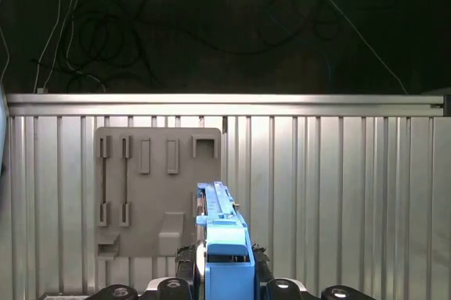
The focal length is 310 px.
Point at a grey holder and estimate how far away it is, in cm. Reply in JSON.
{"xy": [150, 169], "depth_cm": 51.2}
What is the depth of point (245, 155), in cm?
52.6
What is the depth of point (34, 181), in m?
0.518
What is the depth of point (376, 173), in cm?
53.1
